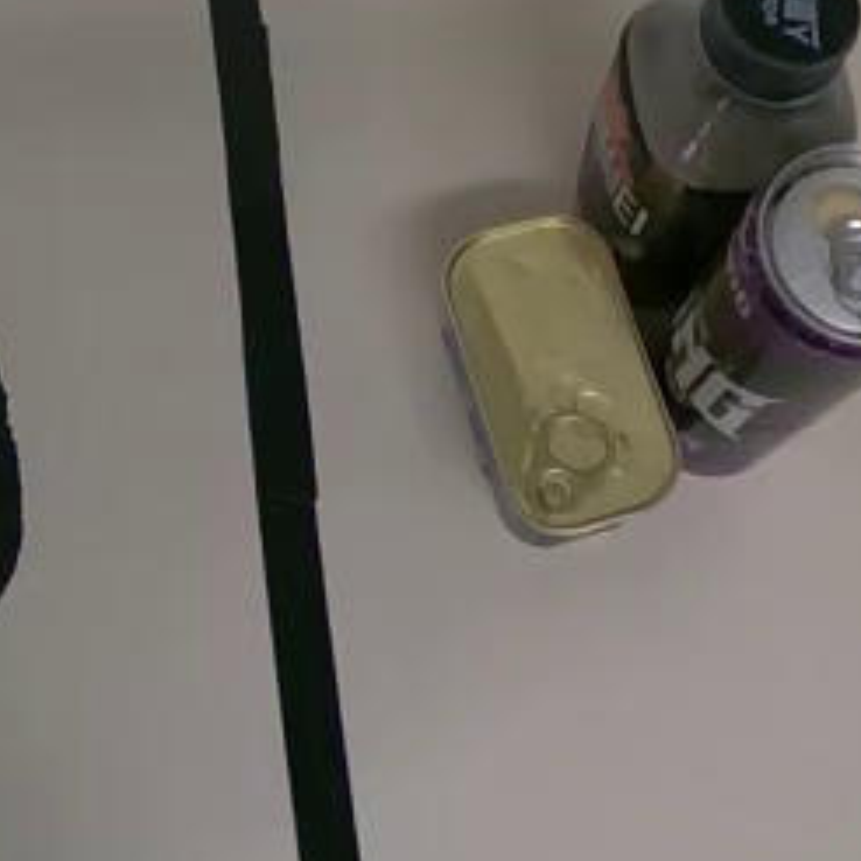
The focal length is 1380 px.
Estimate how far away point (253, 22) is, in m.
0.511
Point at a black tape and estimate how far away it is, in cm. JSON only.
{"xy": [271, 295], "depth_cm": 47.7}
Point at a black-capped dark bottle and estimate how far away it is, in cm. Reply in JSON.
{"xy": [684, 152], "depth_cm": 38.3}
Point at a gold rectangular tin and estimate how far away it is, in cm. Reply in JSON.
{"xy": [561, 369], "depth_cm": 43.5}
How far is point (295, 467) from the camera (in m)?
0.458
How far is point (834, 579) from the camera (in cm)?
47.7
